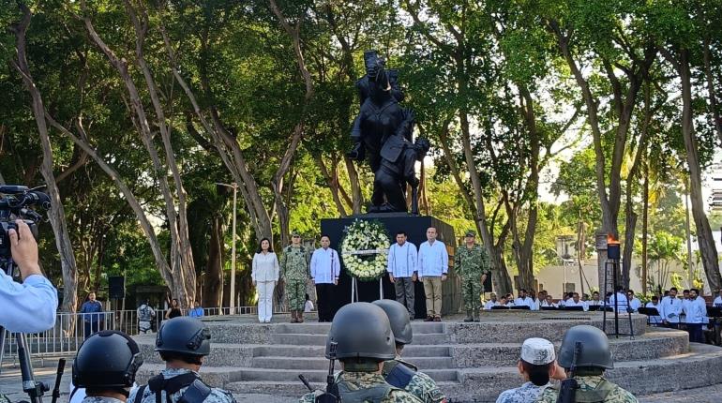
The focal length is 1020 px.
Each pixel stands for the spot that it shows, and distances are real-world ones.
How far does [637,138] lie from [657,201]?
18.4m

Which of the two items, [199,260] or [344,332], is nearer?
[344,332]

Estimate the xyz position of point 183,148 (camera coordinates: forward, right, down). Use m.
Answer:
(38.41, -6.70, -2.00)

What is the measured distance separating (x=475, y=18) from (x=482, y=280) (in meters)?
17.1

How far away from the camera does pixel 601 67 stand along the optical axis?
33.2m

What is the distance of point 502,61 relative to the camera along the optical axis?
32.4 m

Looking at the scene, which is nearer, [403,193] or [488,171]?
[403,193]

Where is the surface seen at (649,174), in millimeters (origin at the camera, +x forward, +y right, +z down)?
(42781, 12111, -1122)

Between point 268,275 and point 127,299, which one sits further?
point 127,299

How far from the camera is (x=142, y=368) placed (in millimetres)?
15055

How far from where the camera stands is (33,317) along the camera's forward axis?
3.84 m

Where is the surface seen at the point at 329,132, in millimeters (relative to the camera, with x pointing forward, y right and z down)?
(32625, -1006, -2208)

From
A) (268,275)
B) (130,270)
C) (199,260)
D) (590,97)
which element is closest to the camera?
(268,275)

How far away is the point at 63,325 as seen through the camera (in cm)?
2517

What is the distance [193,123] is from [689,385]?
83.3 feet

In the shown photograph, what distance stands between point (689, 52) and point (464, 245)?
16.0 m

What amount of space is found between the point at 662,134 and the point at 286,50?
14.1 m

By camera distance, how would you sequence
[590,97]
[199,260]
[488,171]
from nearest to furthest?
1. [590,97]
2. [488,171]
3. [199,260]

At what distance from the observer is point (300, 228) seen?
42.6 meters

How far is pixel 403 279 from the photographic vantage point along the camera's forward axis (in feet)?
58.0

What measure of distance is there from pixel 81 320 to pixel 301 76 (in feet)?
34.9

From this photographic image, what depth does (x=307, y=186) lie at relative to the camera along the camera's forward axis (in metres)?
41.1

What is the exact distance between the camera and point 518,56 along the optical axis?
91.2ft
